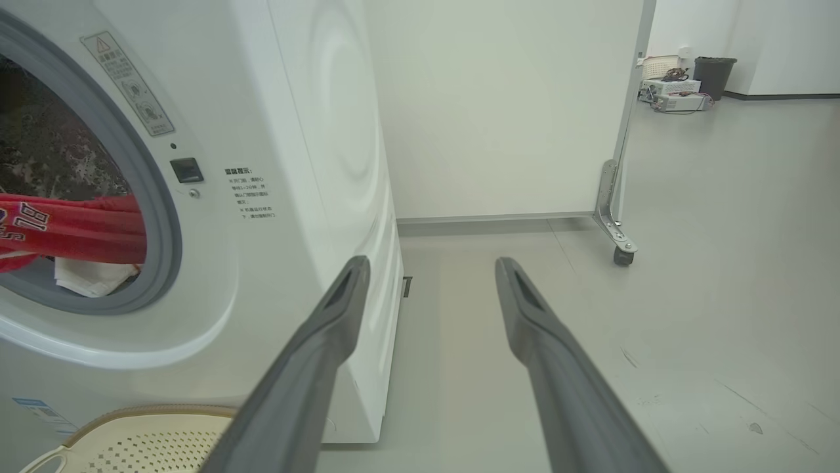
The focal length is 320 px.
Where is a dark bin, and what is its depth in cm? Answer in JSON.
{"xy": [713, 67], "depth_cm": 217.1}
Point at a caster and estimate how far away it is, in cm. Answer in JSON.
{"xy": [622, 258], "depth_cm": 81.6}
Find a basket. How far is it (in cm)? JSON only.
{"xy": [153, 439], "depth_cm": 44.3}
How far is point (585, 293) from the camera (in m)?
0.76
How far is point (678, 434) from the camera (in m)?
0.48
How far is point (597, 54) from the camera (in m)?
0.71
